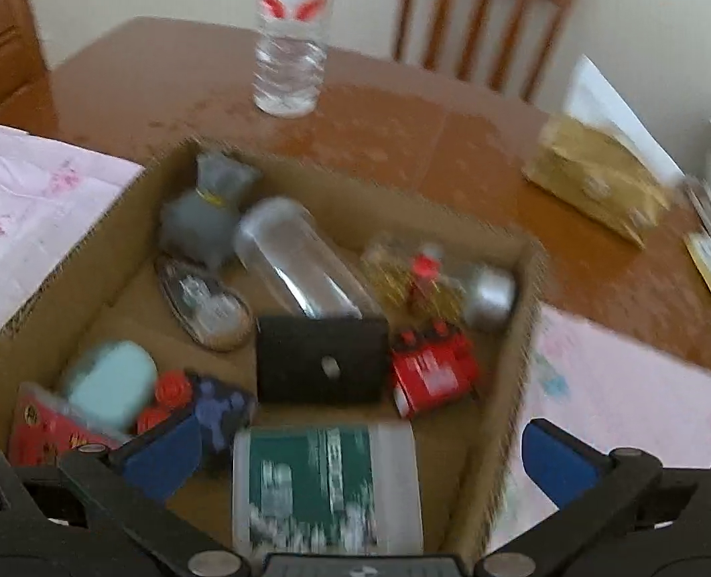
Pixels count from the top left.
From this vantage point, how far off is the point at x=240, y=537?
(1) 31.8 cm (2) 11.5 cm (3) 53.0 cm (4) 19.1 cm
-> (4) 19.1 cm
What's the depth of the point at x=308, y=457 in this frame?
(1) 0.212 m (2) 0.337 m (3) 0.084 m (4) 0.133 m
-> (1) 0.212 m
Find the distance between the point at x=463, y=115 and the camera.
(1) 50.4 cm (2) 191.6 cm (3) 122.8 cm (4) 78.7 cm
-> (1) 50.4 cm
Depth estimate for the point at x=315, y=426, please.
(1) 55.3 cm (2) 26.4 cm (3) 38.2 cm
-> (2) 26.4 cm
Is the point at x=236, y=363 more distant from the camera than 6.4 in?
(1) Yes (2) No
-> (1) Yes
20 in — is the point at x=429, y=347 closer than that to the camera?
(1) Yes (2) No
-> (1) Yes
